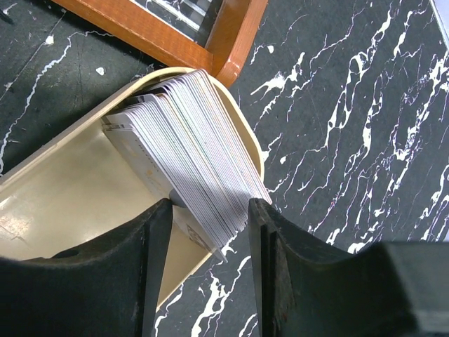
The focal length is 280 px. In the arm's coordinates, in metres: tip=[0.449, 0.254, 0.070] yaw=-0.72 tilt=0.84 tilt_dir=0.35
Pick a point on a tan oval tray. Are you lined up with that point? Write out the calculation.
Tan oval tray: pixel (75, 189)
Going straight down, the gripper lands at: (210, 202)
Gap right in the picture ≈ -0.063 m
Gap up in the picture ≈ 0.003 m
Picture right, in the arm's axes = (cos(yaw), sin(yaw)) = (cos(-0.72), sin(-0.72)) = (0.752, -0.659)
Picture up, in the arm's axes = (-sin(yaw), cos(yaw)) = (0.659, 0.752)
Move = gap right × picture right + gap up × picture up = -0.063 × (0.752, -0.659) + 0.003 × (0.659, 0.752) = (-0.045, 0.044) m
New position = tip + move = (0.449, 0.254) + (-0.045, 0.044) = (0.404, 0.298) m
Length of the move = √((-0.045)² + 0.044²) = 0.063 m
Lined up (within 0.02 m)? 0.063 ≥ 0.02, so no
